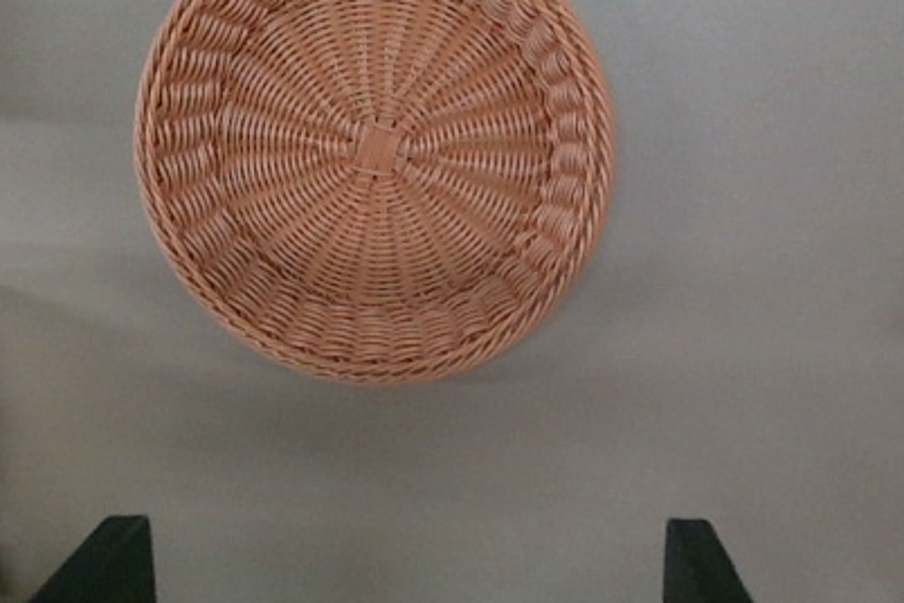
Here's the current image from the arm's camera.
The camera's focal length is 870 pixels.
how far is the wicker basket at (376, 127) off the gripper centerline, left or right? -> left by 53 millimeters
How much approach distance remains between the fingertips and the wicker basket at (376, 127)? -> 419 millimeters
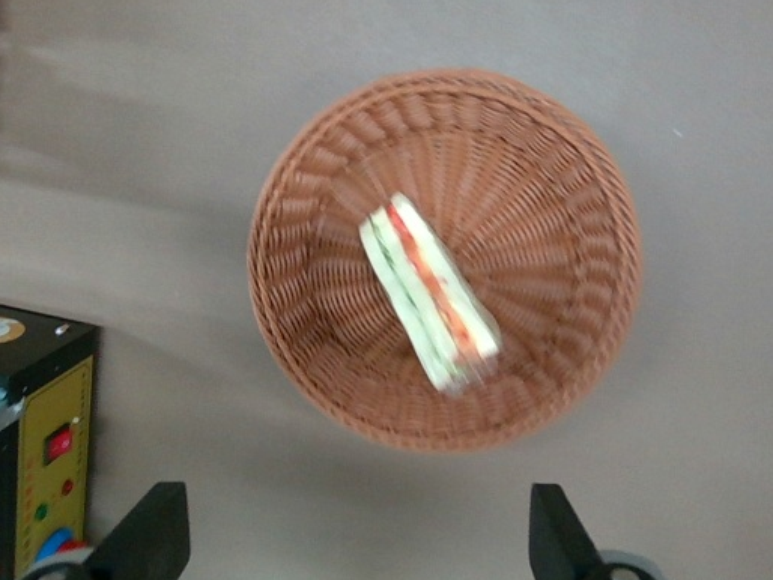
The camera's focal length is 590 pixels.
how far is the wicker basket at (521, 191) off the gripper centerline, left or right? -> right by 103 millimeters
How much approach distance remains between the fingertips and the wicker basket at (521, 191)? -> 312 millimeters
